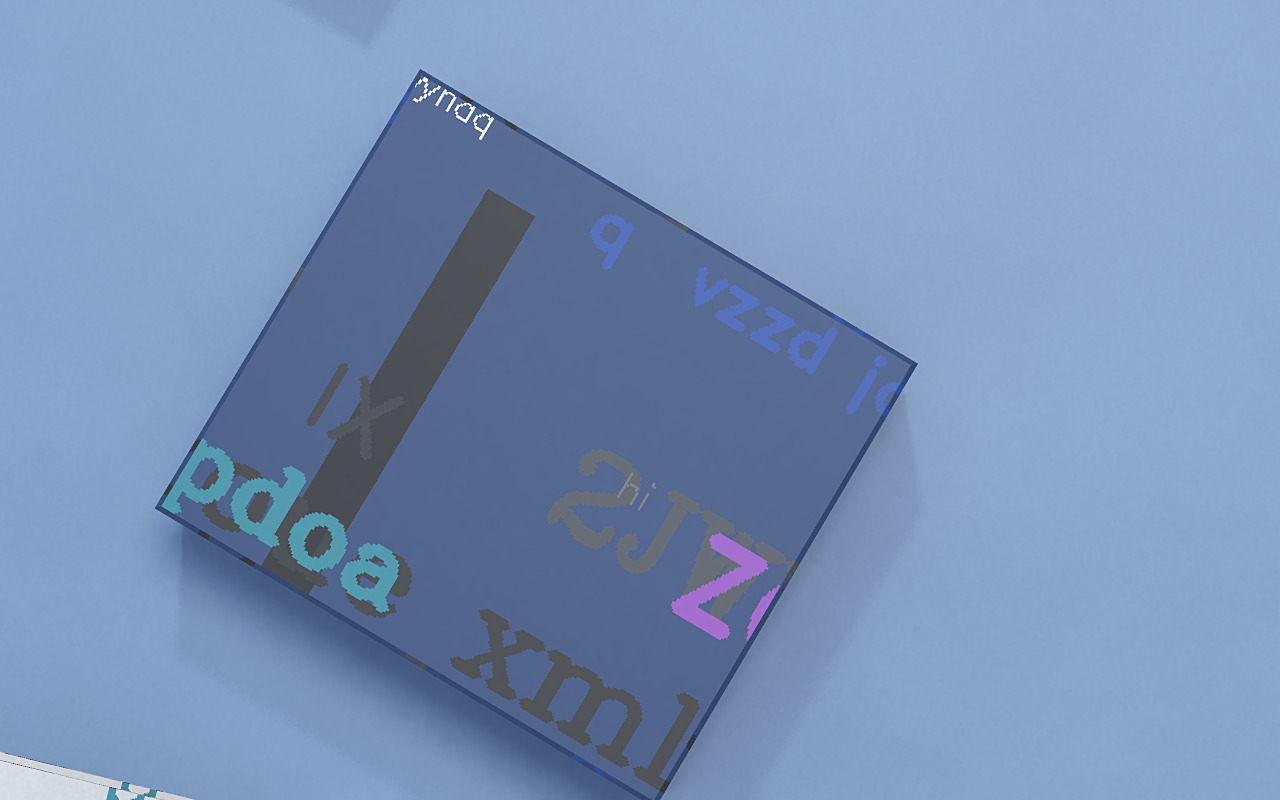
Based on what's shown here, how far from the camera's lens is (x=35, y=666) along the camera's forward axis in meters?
0.454

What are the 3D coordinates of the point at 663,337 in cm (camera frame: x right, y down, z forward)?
(0.3, -0.9, 42.8)

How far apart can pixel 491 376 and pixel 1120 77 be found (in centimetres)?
10.9

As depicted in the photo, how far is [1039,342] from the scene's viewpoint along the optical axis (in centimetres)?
45.7

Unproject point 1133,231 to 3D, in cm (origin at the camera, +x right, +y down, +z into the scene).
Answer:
(7.5, -2.6, 45.8)

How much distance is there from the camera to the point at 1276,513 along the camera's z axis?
455 mm

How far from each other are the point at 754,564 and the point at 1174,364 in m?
0.077

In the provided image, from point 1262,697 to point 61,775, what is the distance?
0.179 meters

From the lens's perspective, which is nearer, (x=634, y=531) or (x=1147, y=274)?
(x=634, y=531)

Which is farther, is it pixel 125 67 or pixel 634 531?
pixel 125 67

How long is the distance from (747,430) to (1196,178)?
85 mm

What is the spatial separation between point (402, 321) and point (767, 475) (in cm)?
5.6

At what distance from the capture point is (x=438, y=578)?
0.426 m

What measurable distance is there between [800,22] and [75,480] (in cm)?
13.0

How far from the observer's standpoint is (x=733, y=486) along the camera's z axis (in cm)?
42.7

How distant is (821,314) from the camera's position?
0.429m

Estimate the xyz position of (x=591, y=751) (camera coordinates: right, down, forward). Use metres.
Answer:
(-0.007, 0.049, 0.425)

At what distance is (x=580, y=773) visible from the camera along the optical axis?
0.453 m

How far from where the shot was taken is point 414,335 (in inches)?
16.87

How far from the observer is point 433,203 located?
43.0 centimetres
